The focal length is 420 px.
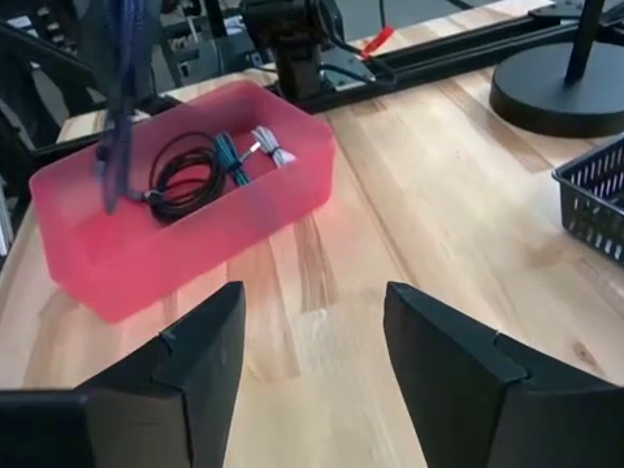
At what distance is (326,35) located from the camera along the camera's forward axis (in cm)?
47.2

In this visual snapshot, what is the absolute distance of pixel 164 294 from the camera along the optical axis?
0.347 meters

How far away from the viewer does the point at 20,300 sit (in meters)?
0.370

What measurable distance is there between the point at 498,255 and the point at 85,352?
0.328m

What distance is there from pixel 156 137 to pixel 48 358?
242mm

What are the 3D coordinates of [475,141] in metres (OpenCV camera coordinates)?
(0.162, -0.093, 0.436)

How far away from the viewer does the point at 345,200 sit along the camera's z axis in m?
0.403

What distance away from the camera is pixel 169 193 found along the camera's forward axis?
1.476 ft

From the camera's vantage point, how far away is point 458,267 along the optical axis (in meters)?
0.330

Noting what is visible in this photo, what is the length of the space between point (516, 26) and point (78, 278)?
596 millimetres

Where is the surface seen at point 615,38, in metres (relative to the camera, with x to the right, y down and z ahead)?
(0.350, -0.226, 0.512)

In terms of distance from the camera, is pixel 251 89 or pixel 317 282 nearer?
pixel 317 282

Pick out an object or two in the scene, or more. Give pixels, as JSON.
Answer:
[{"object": "black coiled cable", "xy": [182, 181]}]

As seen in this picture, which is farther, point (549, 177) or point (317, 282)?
point (549, 177)

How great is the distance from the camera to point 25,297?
0.374 meters

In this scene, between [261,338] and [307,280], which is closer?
[261,338]

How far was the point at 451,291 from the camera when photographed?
1.032ft

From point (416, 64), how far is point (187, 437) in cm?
55.0
